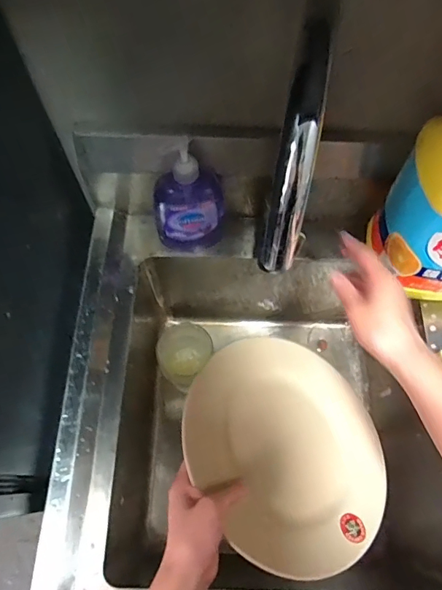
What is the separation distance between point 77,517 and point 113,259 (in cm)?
33.8

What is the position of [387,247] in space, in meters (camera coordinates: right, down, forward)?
(0.209, -0.060, 0.531)

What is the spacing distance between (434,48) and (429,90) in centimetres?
4.4

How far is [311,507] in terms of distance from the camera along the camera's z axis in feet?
1.524

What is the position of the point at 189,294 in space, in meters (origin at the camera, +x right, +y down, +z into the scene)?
(-0.061, -0.001, 0.812)

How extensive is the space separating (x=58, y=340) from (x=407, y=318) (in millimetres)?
410

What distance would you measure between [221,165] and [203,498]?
1.299ft

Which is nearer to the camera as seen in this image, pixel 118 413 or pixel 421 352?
pixel 421 352

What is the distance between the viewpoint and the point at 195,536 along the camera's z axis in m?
0.373

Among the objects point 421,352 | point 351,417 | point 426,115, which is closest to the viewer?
point 421,352

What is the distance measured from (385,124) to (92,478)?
0.550 metres

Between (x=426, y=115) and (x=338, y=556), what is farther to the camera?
(x=426, y=115)

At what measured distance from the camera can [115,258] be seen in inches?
24.75

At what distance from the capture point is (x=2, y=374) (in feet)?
1.452

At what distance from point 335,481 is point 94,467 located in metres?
0.289

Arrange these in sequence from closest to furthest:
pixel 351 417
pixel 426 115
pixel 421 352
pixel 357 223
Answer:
pixel 421 352 → pixel 426 115 → pixel 351 417 → pixel 357 223

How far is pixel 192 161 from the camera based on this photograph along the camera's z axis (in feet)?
1.670

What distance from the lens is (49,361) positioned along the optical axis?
0.518 m

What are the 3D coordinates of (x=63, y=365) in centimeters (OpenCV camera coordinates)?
(-20.2, 9.1, 54.6)

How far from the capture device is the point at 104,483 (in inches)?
20.34

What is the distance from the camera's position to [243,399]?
502mm

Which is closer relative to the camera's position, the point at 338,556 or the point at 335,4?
the point at 335,4

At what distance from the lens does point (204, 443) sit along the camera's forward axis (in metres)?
0.447
